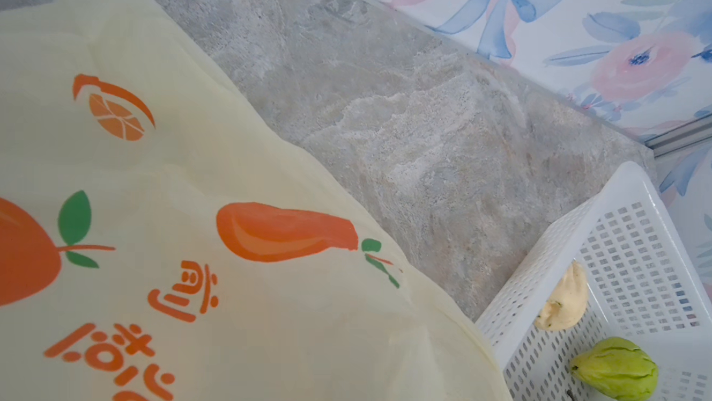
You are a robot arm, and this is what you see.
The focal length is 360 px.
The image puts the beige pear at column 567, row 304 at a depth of 35.7 cm.
